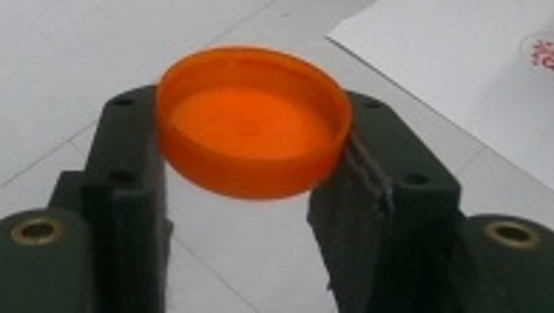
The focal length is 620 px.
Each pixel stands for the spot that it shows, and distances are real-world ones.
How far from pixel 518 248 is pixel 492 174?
0.130 meters

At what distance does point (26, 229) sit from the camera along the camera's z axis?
0.238 feet

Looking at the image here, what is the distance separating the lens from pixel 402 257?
0.081 meters

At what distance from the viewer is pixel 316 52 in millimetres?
223

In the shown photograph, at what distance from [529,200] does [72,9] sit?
0.543 feet

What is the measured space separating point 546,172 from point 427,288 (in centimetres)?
13.5

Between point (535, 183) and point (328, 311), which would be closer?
point (328, 311)

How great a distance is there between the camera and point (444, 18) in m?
0.242

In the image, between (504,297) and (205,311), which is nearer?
(504,297)

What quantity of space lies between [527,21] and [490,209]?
9.1 centimetres

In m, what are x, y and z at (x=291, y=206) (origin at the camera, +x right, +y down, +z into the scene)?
(0.004, 0.015, 0.182)

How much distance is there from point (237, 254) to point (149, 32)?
9.3 centimetres

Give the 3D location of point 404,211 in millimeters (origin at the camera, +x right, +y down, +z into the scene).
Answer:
(16, 7, 79)

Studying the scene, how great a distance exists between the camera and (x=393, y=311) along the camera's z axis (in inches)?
3.30

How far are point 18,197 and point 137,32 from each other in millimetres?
77

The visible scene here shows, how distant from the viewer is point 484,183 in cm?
19.7

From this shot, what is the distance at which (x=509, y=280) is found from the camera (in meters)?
0.068

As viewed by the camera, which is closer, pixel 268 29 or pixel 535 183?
pixel 535 183

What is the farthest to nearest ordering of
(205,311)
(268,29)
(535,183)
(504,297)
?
1. (268,29)
2. (535,183)
3. (205,311)
4. (504,297)

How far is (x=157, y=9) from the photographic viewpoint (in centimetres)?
22.6

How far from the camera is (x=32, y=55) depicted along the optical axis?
0.670 feet

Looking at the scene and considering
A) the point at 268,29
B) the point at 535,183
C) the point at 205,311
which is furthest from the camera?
the point at 268,29

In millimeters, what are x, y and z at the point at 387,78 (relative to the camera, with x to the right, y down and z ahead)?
(37, -26, 219)
